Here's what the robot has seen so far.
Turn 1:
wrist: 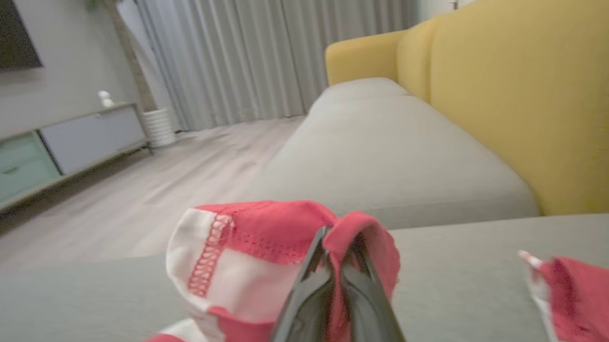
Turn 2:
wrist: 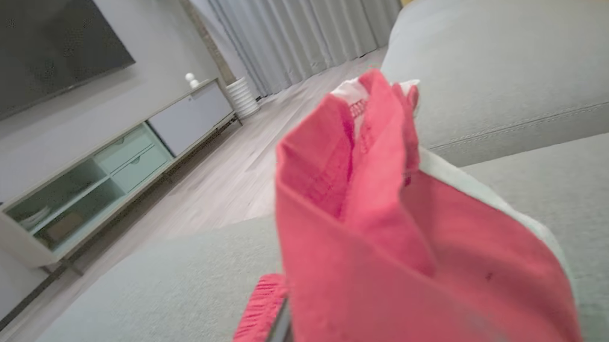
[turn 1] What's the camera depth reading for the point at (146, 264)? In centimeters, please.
About 39.2 centimeters.
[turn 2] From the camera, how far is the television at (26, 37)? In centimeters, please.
About 199.1 centimeters.
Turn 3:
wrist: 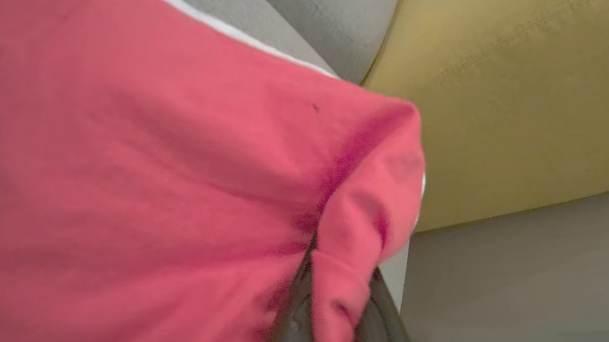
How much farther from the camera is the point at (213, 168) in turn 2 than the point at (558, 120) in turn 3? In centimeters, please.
191.7 centimeters.
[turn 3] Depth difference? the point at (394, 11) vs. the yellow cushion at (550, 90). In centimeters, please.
About 28.2 centimeters.
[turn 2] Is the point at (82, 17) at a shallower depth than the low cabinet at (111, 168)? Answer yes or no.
No.
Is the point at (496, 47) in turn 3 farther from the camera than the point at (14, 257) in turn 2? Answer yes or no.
No.
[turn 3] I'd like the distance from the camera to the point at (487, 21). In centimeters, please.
About 33.6 centimeters.
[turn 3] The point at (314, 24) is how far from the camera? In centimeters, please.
About 40.4 centimeters.
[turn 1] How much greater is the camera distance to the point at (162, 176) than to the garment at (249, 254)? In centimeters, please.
About 210.4 centimeters.
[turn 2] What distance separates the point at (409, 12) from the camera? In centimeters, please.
About 171.4 centimeters.
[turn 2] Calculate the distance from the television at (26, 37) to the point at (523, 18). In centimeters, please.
About 259.2 centimeters.
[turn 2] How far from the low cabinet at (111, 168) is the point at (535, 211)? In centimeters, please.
About 221.1 centimeters.
